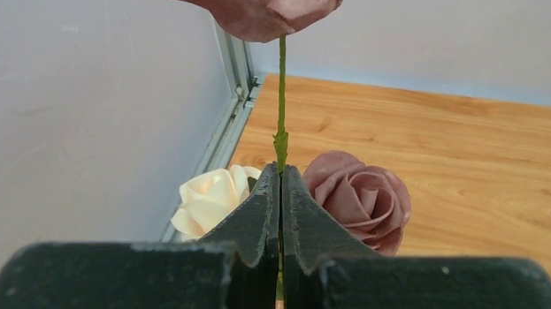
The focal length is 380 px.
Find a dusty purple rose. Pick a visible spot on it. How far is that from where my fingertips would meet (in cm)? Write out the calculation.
Where the fingertips would meet: pixel (282, 173), depth ≈ 14.9 cm
Dusty purple rose: pixel (358, 191), depth ≈ 16.0 cm
Ahead = object depth − fingertip depth = 16.0 − 14.9 = 1.1 cm
Right of the fingertips ≈ 3.2 cm
Down from the fingertips ≈ 0.9 cm
Total distance = √(ahead² + right² + down²) = √(1.1² + 3.2² + 0.9²) = 3.5 cm
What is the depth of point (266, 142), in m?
0.463
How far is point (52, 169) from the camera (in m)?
0.272
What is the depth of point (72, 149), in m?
0.289
